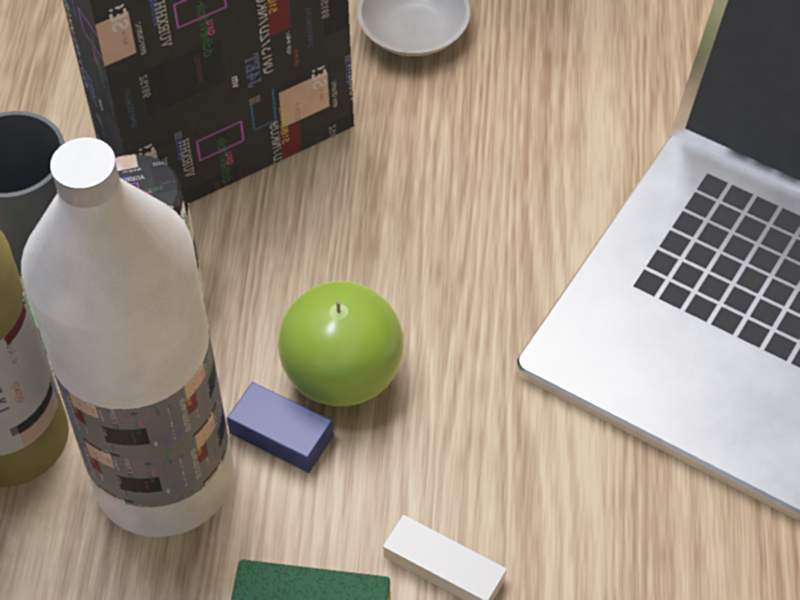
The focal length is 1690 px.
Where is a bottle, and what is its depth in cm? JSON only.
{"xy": [129, 345], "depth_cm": 85.4}
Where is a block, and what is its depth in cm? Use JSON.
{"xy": [443, 561], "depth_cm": 100.6}
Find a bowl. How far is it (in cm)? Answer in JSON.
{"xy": [413, 24], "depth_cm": 126.2}
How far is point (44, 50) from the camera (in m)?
1.255
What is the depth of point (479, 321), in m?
1.119
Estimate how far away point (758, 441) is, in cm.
105.3
